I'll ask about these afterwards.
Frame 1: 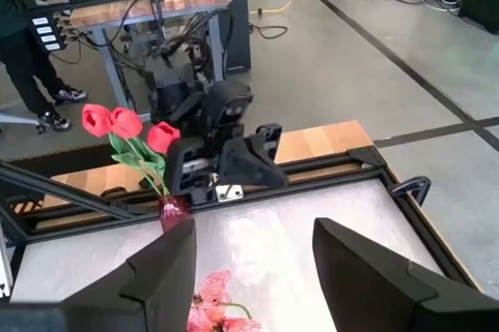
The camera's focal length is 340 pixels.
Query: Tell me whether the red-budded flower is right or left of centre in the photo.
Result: Left
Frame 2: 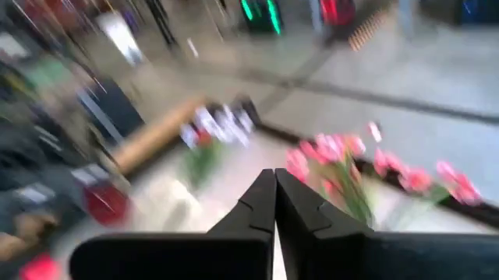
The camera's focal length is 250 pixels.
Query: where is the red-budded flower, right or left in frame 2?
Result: Right
